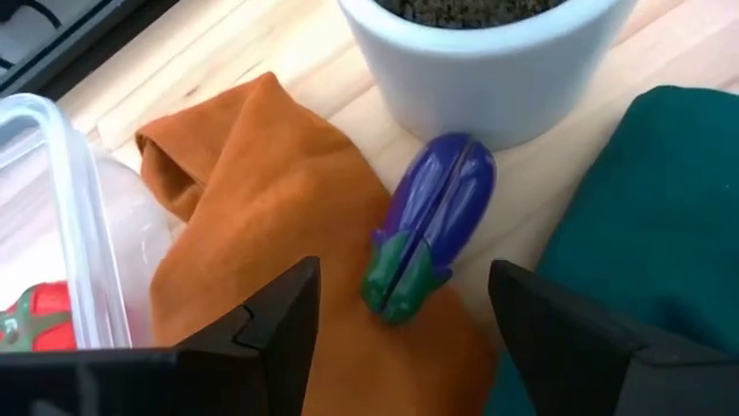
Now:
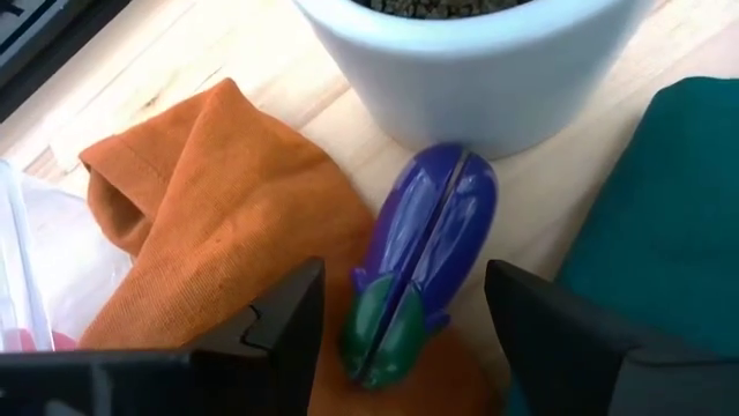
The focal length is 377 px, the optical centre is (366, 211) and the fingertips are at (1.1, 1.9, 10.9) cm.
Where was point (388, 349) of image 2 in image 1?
[401, 291]
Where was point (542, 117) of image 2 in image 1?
[536, 115]
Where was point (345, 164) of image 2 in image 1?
[365, 151]
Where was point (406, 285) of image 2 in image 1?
[417, 244]
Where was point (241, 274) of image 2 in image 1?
[281, 231]
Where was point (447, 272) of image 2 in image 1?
[451, 236]
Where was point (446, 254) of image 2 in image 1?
[451, 222]
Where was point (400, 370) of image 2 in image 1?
[410, 308]
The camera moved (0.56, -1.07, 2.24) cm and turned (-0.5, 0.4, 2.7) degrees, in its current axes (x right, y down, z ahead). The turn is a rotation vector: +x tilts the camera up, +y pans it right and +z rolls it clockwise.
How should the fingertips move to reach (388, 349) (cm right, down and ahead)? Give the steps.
In image 1: (401, 291)
Lens distortion: small
Corrected for the turn = (401, 291) rotated by (0.5, -0.4, -2.7) degrees = (402, 286)
Parallax in y = 286 - 349 = -63 px
Pixels from centre = 286 - 211 = 75 px
Depth = (focal length × move down - pixels from centre × move ahead) / parallax = (377 × (-1.07) - 75 × 2.24) / (-63) = (-403.39 - 168) / (-63) = -571.39 / (-63) = 9.1 cm
Right of the camera = (x - centre x) × depth / focal length = (388 - 366) × 9.1 / 377 = 0.5 cm
Down from the camera = (y - centre y) × depth / focal length = (349 - 211) × 9.1 / 377 = 3.3 cm
Offset = (right, down, depth) - fingertips = (0.5, 3.3, 9.1) - (1.1, 1.9, 10.9) = (-0.6, 1.4, -1.8) cm
Is that point where the fingertips would close? yes
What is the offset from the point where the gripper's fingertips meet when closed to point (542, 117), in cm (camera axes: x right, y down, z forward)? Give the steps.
In image 1: (536, 115)
Lens distortion: small, but the parallax is too slight for a reliable depth
Depth ≈ 11.1 cm
Right of the camera = (x - centre x) × depth / focal length = (542 - 366) × 11.1 / 377 = 5.2 cm
Down from the camera = (y - centre y) × depth / focal length = (117 - 211) × 11.1 / 377 = -2.8 cm
Offset = (right, down, depth) - fingertips = (5.2, -2.8, 11.1) - (1.1, 1.9, 10.9) = (4.1, -4.7, 0.2) cm
Is that point where the fingertips would close? no
